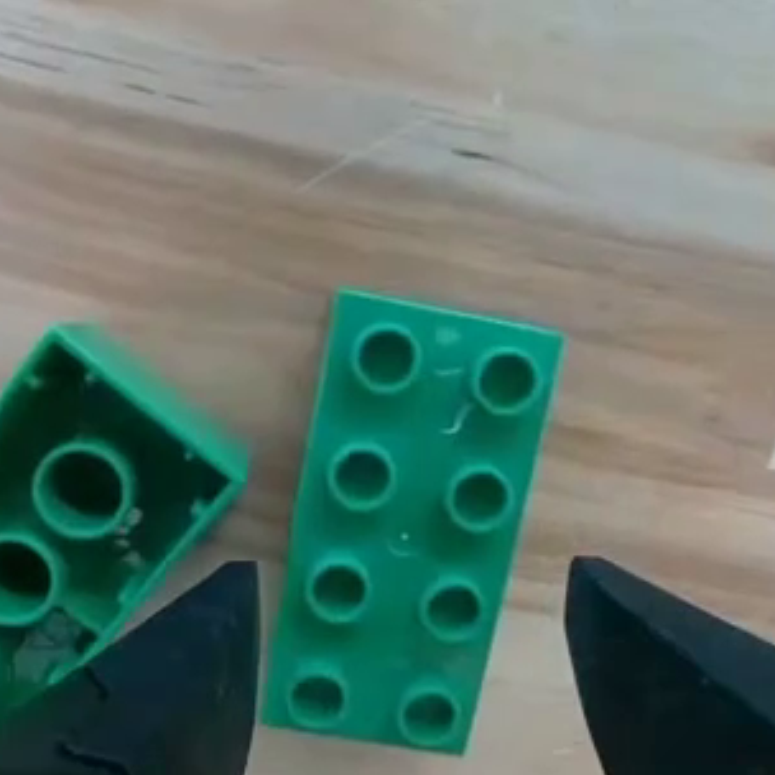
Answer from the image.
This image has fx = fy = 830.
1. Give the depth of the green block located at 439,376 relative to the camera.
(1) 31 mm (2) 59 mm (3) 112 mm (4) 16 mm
3
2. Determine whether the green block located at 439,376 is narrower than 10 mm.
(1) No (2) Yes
1
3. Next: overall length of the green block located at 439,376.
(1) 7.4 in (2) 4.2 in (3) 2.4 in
3
